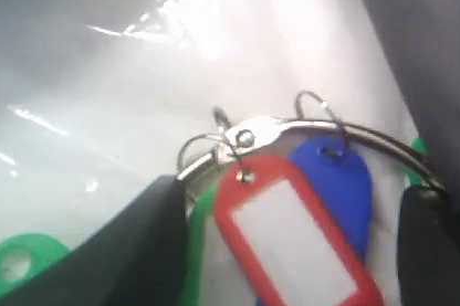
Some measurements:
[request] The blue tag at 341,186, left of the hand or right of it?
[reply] Right
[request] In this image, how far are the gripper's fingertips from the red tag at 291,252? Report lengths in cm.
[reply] 0.7 cm
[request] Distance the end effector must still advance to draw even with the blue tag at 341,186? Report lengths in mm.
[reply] 6 mm
